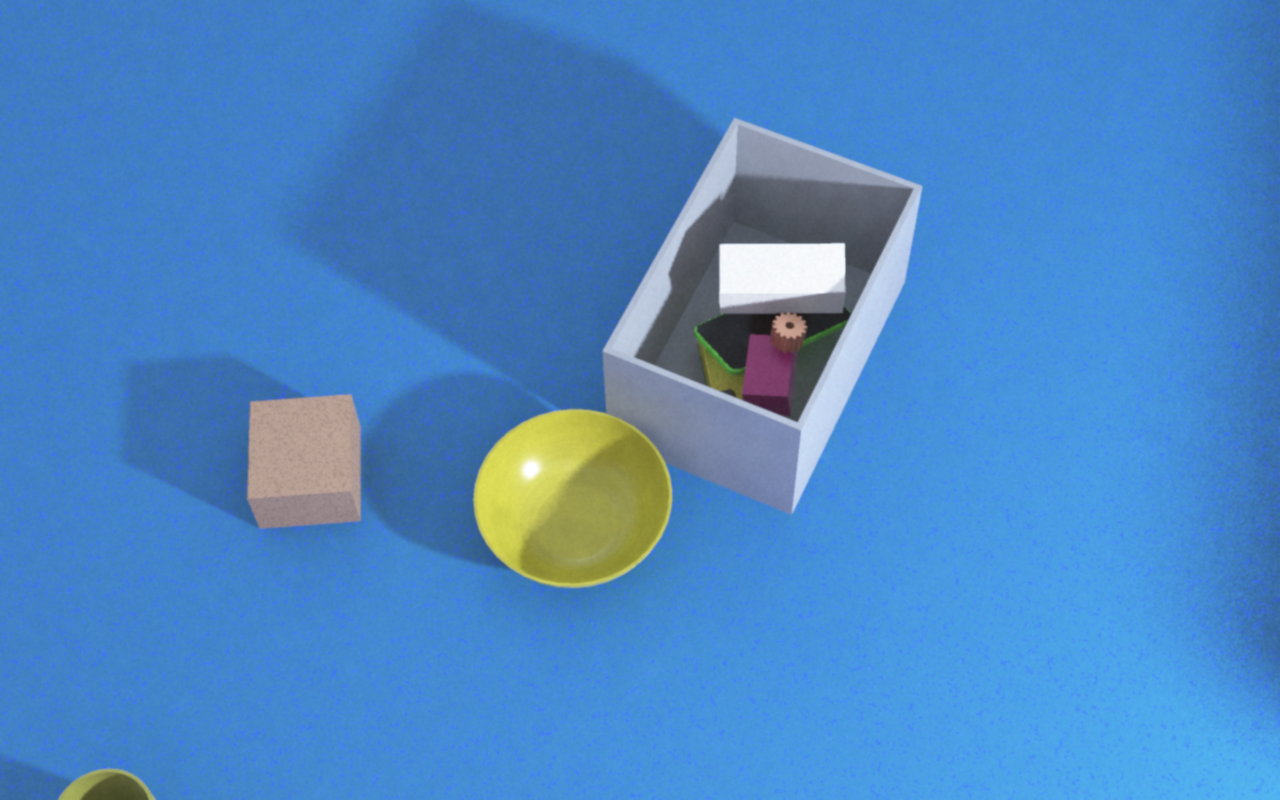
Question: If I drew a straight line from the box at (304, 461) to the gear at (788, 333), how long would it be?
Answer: 0.48 meters.

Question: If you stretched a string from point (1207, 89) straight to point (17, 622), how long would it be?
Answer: 1.38 meters.

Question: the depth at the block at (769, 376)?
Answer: 1.86 meters.

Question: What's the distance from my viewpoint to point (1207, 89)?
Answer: 2.16 meters.

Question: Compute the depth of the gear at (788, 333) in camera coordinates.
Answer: 1.85 meters.

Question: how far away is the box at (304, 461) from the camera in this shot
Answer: 1.86 meters.

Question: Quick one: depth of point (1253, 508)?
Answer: 1.90 meters.

